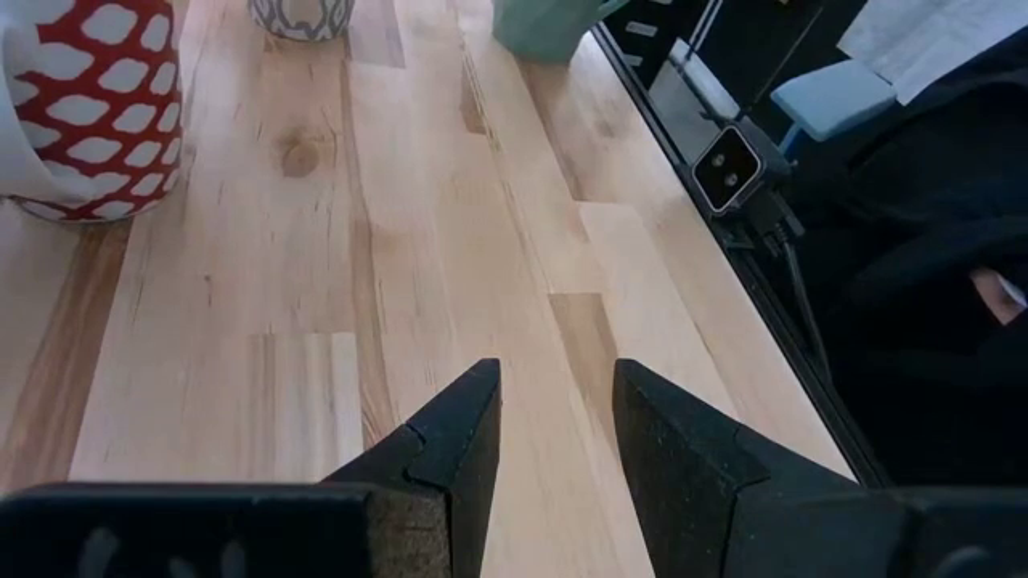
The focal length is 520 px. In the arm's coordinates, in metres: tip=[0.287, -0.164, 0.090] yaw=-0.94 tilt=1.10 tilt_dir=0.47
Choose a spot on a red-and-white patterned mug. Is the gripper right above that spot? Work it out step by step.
Red-and-white patterned mug: pixel (90, 87)
Where the gripper would land: (463, 531)
Offset right in the picture ≈ -0.145 m
Offset up in the picture ≈ 0.100 m
Picture right, in the arm's axes = (cos(yaw), sin(yaw)) = (cos(-0.94), sin(-0.94)) = (0.590, -0.808)
Picture up, in the arm's axes = (-sin(yaw), cos(yaw)) = (0.808, 0.590)
Move = offset right * picture right + offset up * picture up = -0.145 * (0.590, -0.808) + 0.100 * (0.808, 0.590) = (-0.005, 0.176) m
New position = tip + move = (0.287, -0.164) + (-0.005, 0.176) = (0.282, 0.012) m
Distance to move = sqrt((-0.005)^2 + 0.176^2) = 0.176 m
Lined up (within 0.02 m)? 0.176 >= 0.02, so no
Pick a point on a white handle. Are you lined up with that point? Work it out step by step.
White handle: pixel (29, 182)
Where the gripper would land: (463, 531)
Offset right in the picture ≈ -0.150 m
Offset up in the picture ≈ 0.069 m
Picture right, in the arm's axes = (cos(yaw), sin(yaw)) = (cos(-0.94), sin(-0.94)) = (0.590, -0.808)
Picture up, in the arm's axes = (-sin(yaw), cos(yaw)) = (0.808, 0.590)
Move = offset right * picture right + offset up * picture up = -0.150 * (0.590, -0.808) + 0.069 * (0.808, 0.590) = (-0.033, 0.162) m
New position = tip + move = (0.287, -0.164) + (-0.033, 0.162) = (0.254, -0.002) m
Distance to move = sqrt((-0.033)^2 + 0.162^2) = 0.165 m
Lined up (within 0.02 m)? 0.165 >= 0.02, so no
